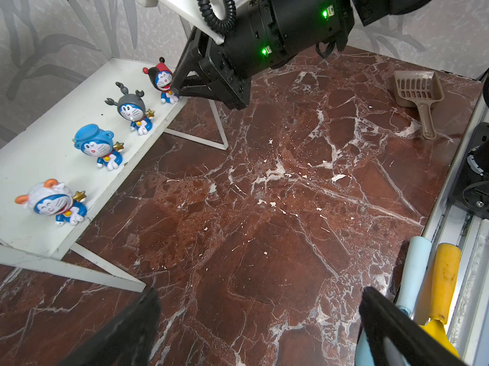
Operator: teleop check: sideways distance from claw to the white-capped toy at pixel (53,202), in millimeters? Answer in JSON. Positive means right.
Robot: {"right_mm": -182}
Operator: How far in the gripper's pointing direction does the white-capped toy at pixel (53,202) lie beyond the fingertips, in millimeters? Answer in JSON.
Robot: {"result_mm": 97}
